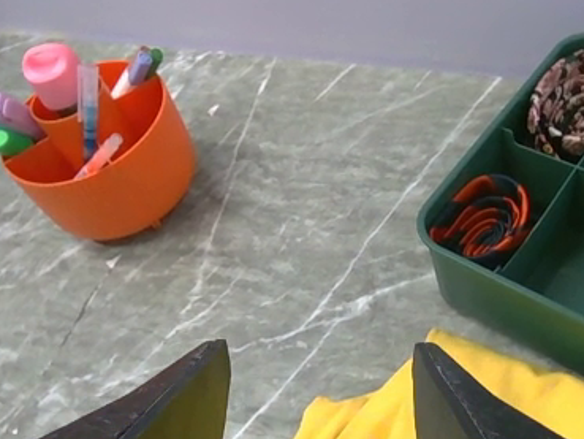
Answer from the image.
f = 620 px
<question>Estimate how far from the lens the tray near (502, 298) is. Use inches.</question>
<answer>Approximately 14.8 inches</answer>
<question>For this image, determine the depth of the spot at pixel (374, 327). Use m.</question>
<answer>Approximately 0.457 metres</answer>
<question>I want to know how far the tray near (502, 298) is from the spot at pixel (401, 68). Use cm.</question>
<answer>Approximately 32.6 centimetres</answer>
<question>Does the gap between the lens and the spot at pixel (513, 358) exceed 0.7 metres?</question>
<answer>No</answer>
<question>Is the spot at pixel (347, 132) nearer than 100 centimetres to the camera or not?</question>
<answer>Yes</answer>
